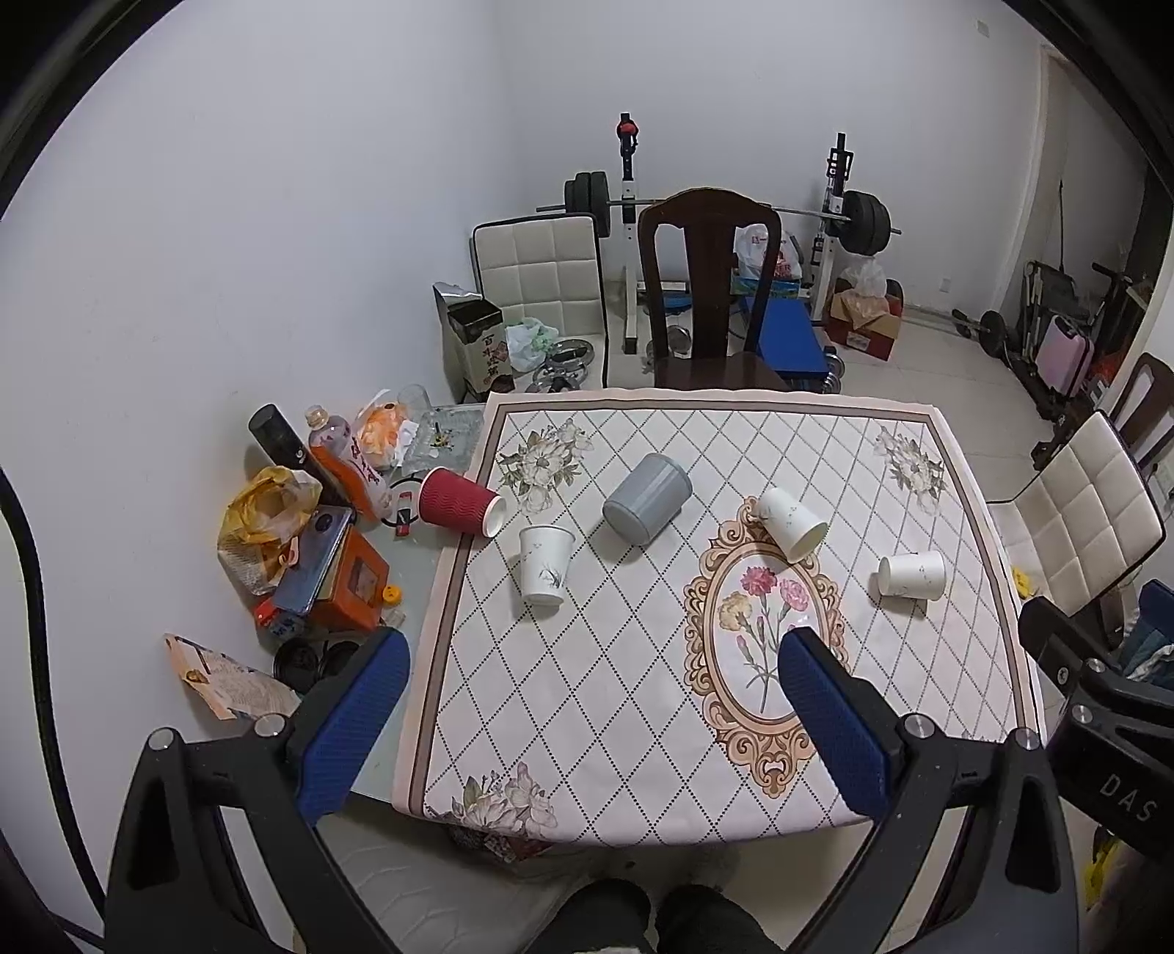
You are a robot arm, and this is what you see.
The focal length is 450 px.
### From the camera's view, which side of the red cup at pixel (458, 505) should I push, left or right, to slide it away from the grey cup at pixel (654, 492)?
right

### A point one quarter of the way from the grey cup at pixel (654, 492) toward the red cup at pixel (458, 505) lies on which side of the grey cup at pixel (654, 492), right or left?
left

